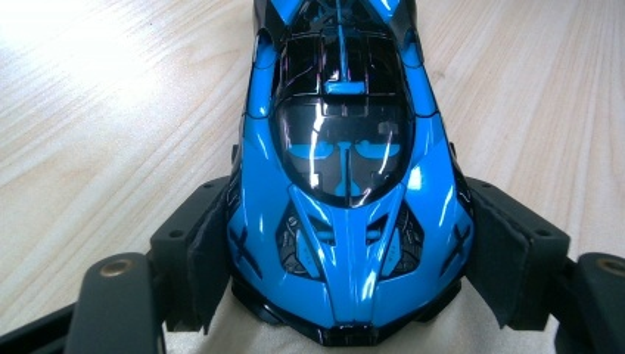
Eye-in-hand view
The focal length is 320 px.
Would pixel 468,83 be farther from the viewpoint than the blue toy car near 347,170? Yes
